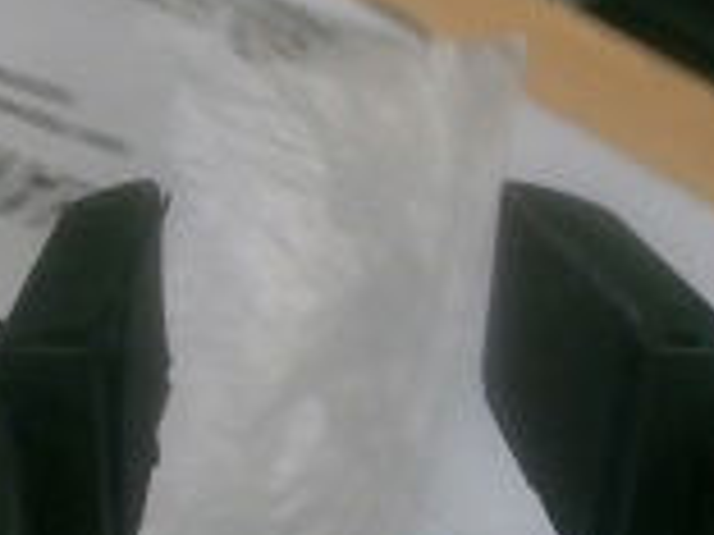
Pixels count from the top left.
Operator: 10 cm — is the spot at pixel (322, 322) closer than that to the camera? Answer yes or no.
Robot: No.
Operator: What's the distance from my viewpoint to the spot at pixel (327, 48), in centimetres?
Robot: Approximately 31.0 cm.
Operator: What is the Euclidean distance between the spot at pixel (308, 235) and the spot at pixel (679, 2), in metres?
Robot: Close to 1.693 m.
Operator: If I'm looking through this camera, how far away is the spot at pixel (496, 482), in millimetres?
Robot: Roughly 233 mm.
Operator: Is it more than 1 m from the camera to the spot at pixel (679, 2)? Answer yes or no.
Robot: Yes.
